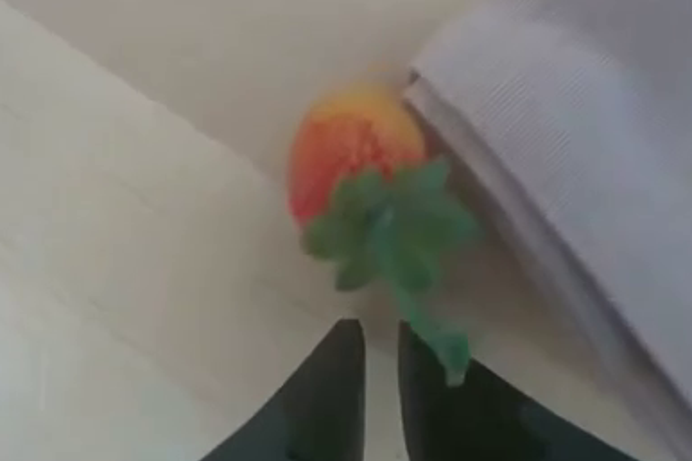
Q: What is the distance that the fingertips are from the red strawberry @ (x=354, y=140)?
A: 0.042 m
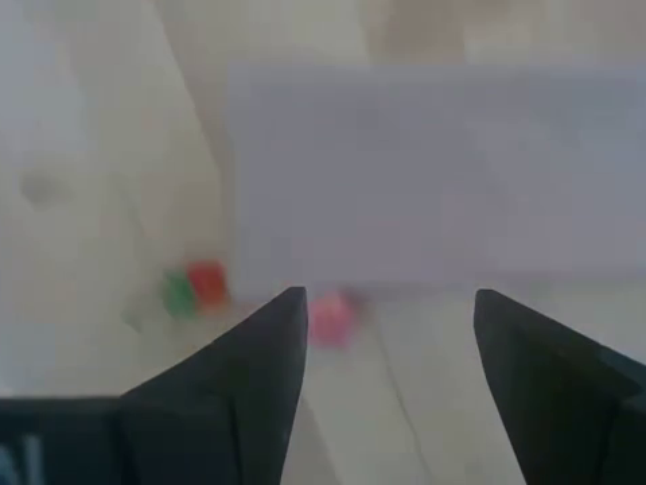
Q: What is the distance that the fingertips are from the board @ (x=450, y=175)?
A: 0.123 m
